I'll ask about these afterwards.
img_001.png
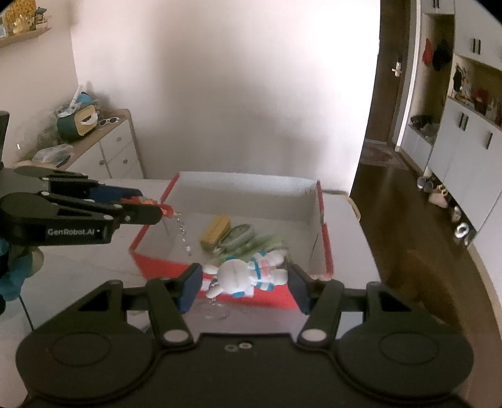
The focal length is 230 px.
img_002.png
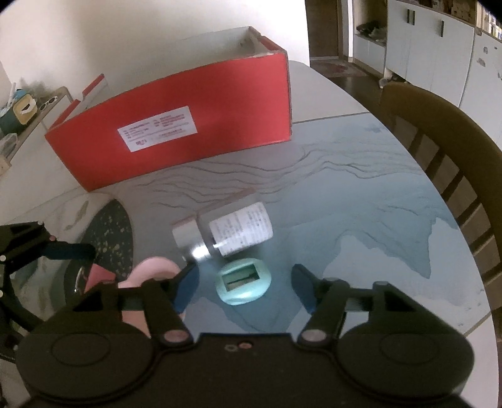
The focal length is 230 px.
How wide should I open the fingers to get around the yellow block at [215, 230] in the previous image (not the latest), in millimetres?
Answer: 36
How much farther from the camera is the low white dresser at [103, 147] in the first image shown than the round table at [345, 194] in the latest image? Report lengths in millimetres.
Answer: 707
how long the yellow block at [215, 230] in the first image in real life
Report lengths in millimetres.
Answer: 79
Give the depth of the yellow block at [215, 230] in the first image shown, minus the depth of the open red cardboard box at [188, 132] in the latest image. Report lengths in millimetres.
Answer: 197
